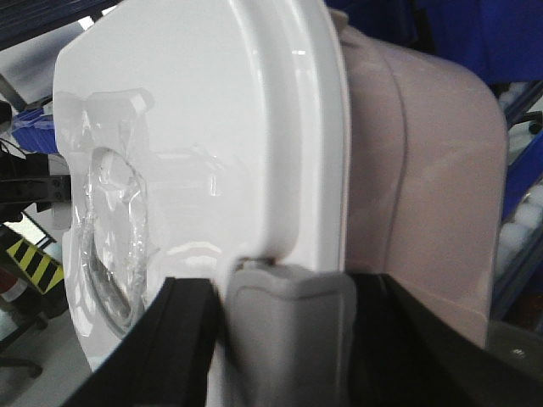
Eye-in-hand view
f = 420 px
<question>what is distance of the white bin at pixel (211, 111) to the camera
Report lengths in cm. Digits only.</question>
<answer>10.5</answer>
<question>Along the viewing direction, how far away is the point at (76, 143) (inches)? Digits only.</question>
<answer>8.3</answer>
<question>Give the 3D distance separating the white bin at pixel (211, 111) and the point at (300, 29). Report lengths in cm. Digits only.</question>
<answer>2.9</answer>
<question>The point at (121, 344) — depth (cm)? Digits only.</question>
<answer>8.0</answer>
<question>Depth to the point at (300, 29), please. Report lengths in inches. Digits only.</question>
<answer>4.0</answer>
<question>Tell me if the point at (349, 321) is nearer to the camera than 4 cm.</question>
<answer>No.</answer>
